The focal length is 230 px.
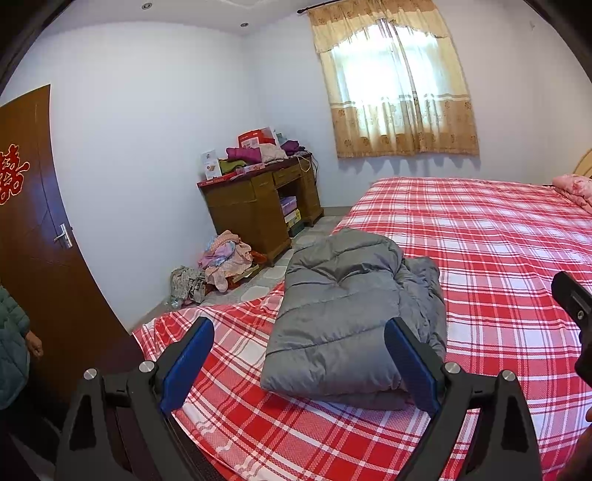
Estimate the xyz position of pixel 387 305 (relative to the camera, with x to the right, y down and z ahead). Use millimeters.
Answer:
(119, 69, 282)

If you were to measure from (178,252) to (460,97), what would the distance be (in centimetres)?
282.4

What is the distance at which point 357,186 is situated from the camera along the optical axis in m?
2.31

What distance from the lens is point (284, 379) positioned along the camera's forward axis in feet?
0.80

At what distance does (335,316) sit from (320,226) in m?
2.10

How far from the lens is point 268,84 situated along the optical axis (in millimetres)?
2077

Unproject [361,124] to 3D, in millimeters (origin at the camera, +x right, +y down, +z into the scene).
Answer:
(622, -1262, 1914)

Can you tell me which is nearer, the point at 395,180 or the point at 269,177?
the point at 395,180

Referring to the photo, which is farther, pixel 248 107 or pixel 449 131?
pixel 248 107

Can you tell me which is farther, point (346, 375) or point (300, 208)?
point (300, 208)

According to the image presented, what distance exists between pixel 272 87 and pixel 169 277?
7.375ft

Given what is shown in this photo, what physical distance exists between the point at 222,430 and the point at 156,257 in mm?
1563

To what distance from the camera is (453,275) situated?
401 millimetres

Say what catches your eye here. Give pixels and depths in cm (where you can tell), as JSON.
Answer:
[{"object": "red plaid bed", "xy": [492, 259], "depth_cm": 39.8}, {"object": "wooden desk", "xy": [259, 207], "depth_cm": 166.6}, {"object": "green jacket", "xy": [11, 352]}, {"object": "brown door", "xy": [44, 229]}]

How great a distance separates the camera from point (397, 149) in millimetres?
1877

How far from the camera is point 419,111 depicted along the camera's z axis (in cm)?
158.2

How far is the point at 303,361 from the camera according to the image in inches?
9.82

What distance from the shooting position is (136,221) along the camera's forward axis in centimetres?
129.2
